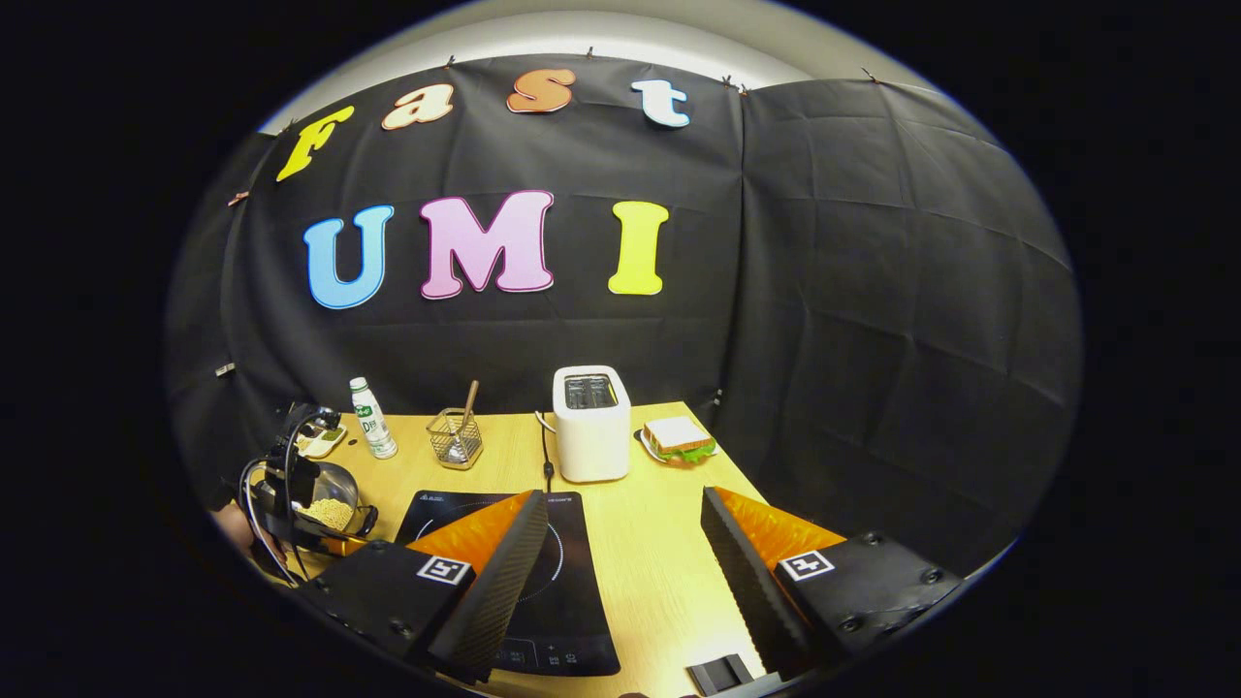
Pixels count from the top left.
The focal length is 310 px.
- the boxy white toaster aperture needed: 12.0 centimeters
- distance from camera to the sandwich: 56.3 centimeters
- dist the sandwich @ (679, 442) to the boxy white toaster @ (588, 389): 21.0 centimeters
